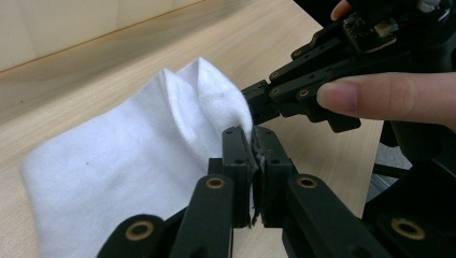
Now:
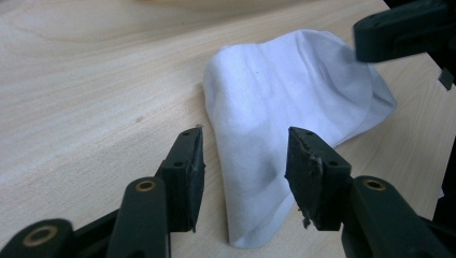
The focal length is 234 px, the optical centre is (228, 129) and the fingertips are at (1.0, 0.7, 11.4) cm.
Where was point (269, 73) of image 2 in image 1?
[114, 153]
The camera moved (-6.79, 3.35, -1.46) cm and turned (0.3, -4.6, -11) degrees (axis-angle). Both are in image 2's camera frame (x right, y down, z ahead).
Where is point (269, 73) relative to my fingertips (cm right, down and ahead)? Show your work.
In image 1: (114, 153)
Lens distortion: small
Without the rotation = (114, 153) rotated by (-0.3, 4.6, 11) degrees = (134, 134)
Disparity in x = 134 − 269 = -135 px
Pixels from centre = 134 − 228 = -94 px
Depth = (focal length × move right − pixels from centre × move ahead) ÷ disparity = (234 × (-6.79) − (-94) × (-1.46)) ÷ (-135) = (-1588.86 − 137.24) ÷ (-135) = -1726.1 ÷ (-135) = 12.8 cm
Right of the camera = (x − centre x) × depth ÷ focal length = (269 − 228) × 12.8 ÷ 234 = 2.2 cm
Down from the camera = (y − centre y) × depth ÷ focal length = (73 − 129) × 12.8 ÷ 234 = -3.1 cm
From the fingertips = (right, down, depth) − fingertips = (2.2, -3.1, 12.8) − (1.0, 0.7, 11.4) = (1.2, -3.8, 1.4) cm
Between the fingers? no
